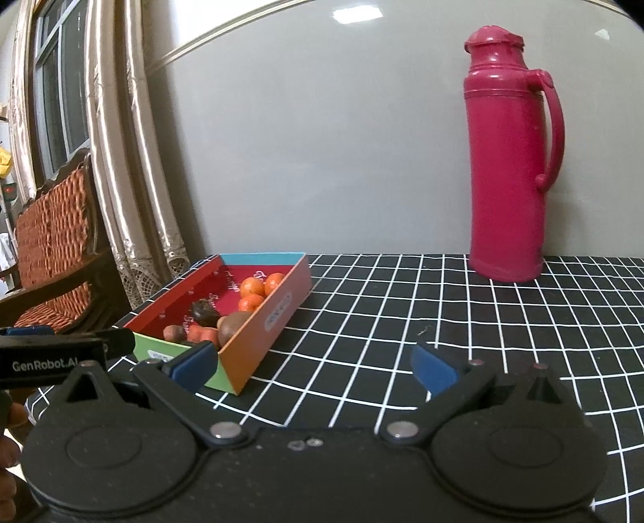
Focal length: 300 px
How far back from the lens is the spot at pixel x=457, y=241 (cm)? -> roughly 51.4 cm
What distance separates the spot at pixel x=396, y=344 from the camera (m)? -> roughly 0.321 m
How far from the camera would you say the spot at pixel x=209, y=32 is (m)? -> roughly 0.500 m
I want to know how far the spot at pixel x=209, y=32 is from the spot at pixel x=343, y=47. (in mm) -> roughly 342 mm
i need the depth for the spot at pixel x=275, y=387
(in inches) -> roughly 11.4 in
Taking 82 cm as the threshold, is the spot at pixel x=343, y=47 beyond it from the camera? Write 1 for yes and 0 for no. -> 0
